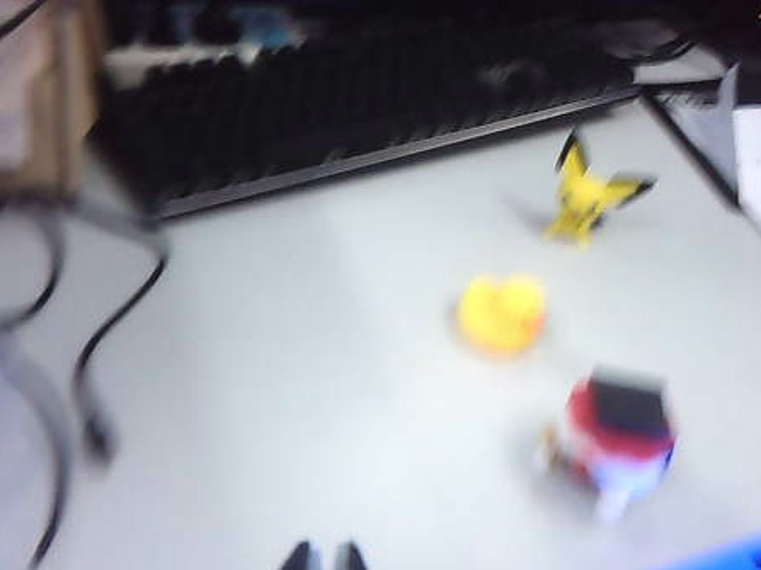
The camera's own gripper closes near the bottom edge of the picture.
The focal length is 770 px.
How far left/right must the TCP travel to sit in line with the yellow duck near (503, 315)?
(1) right 6 cm (2) left 6 cm
1

In the direction the fingers point, how far is the yellow duck near (503, 315) ahead of the jaws?
(1) 17 cm (2) 30 cm (3) 9 cm
2

